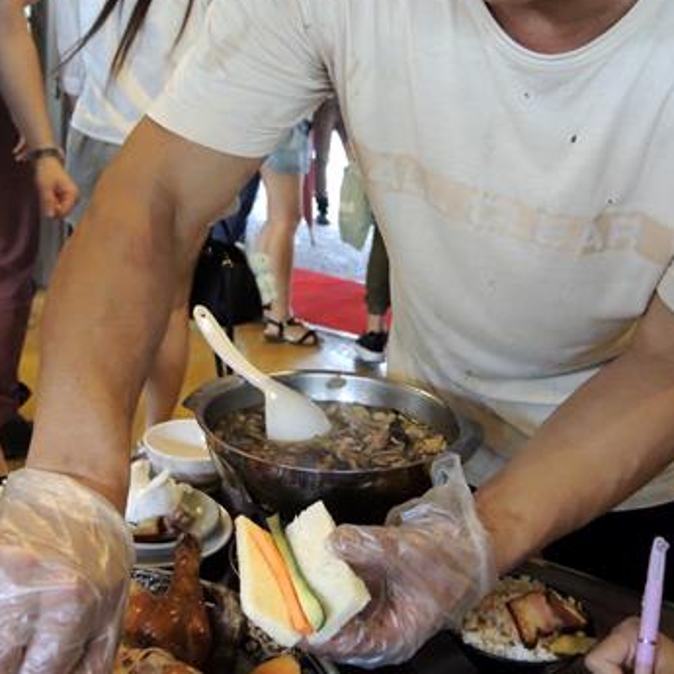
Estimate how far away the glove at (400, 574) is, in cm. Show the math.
Edges: (309, 641), (482, 523)
Real size: about 14.6 cm
Apparent size = sqrt((482 - 309)^2 + (641 - 523)^2) = 209 px
Focal length: about 950 px
Depth = focal length * real size / apparent size = 950 * 14.6 / 209 = 66.4 cm
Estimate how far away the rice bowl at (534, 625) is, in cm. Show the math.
Edges: (458, 629), (589, 629)
Real size: about 9.7 cm
Apparent size = 589 - 458 = 131 px
Depth = focal length * real size / apparent size = 950 * 9.7 / 131 = 70.3 cm
